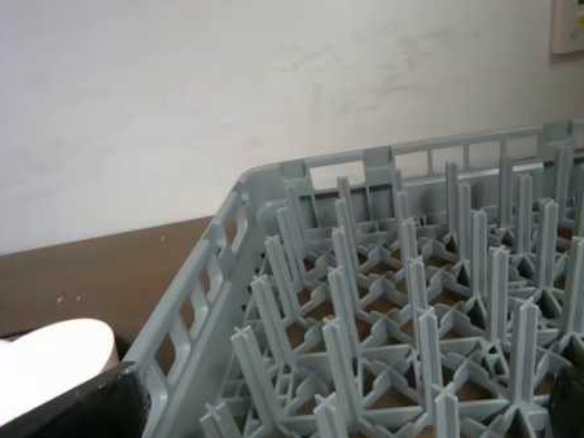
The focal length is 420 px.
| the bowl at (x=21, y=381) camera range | 349 millimetres |
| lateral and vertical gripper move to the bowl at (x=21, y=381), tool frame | 270 millimetres to the left, then 188 millimetres down |
